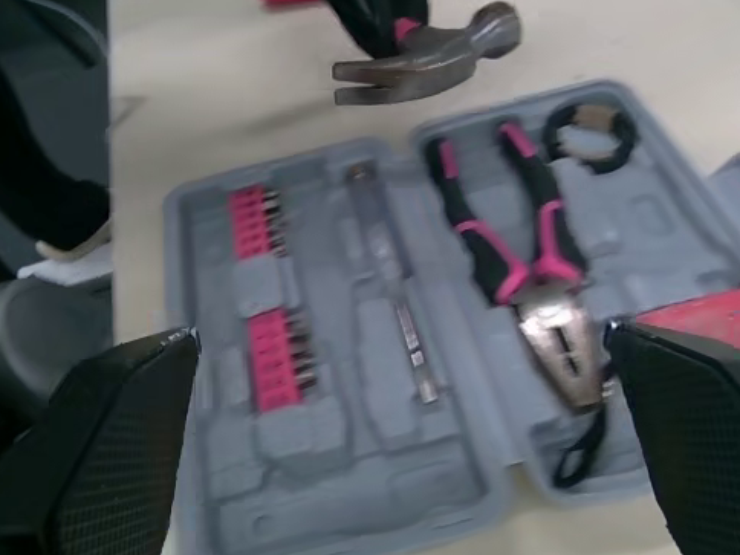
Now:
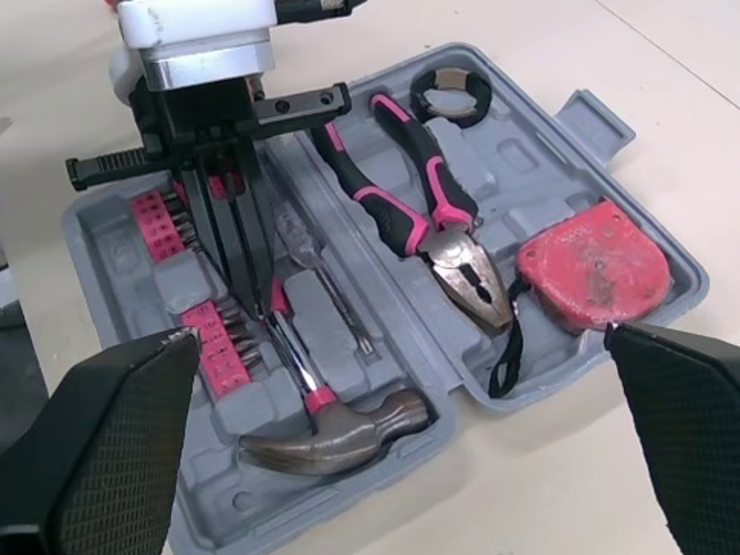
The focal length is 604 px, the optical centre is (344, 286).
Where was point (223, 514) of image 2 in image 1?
[241, 534]
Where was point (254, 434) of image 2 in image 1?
[287, 460]
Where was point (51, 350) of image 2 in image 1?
[126, 326]
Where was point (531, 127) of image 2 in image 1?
[674, 186]
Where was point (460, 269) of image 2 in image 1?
[550, 332]
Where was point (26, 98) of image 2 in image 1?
[167, 80]
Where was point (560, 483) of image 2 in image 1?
out of view
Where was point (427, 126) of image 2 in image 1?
[552, 165]
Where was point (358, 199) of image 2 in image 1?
[458, 233]
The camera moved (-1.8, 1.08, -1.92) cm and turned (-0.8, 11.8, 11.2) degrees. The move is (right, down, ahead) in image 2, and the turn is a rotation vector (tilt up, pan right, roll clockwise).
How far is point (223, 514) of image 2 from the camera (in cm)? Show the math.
Same point in image 1: (241, 534)
Lens distortion: small
Corrected for the turn = (241, 534) rotated by (0.8, -11.8, -11.2) degrees = (161, 565)
Parallax in x = 161 - 223 = -62 px
Pixels from centre = 161 - 344 = -183 px
Depth = (focal length * move right - pixels from centre * move ahead) / parallax = (604 * (-1.8) - (-183) * (-1.92)) / (-62) = (-1087.2 - 351.36) / (-62) = -1438.56 / (-62) = 23.2 cm
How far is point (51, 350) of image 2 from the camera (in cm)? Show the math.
Same point in image 1: (126, 326)
Lens distortion: small
Corrected for the turn = (126, 326) rotated by (0.8, -11.8, -11.2) degrees = (-14, 380)
Parallax in x = -14 - 51 = -65 px
Pixels from centre = -14 - 344 = -358 px
Depth = (focal length * move right - pixels from centre * move ahead) / parallax = (604 * (-1.8) - (-358) * (-1.92)) / (-65) = (-1087.2 - 687.36) / (-65) = -1774.56 / (-65) = 27.3 cm
